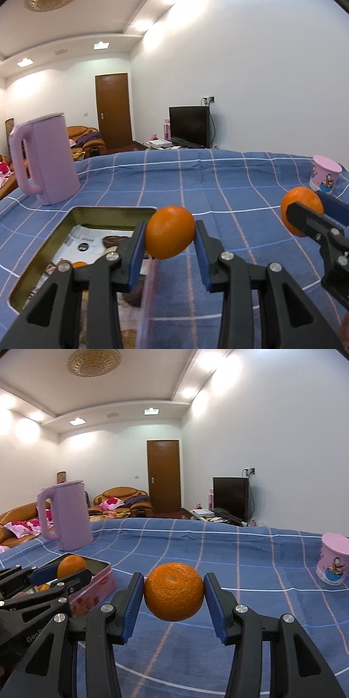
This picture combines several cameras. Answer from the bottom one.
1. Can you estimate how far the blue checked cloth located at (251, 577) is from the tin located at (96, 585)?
283 millimetres
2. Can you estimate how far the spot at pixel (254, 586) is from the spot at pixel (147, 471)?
4358 millimetres
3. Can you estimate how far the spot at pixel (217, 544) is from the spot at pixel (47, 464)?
4566 millimetres
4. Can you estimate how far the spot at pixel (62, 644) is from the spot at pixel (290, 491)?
1434 millimetres
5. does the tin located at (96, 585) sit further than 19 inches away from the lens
no
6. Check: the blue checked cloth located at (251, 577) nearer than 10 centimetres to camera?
no
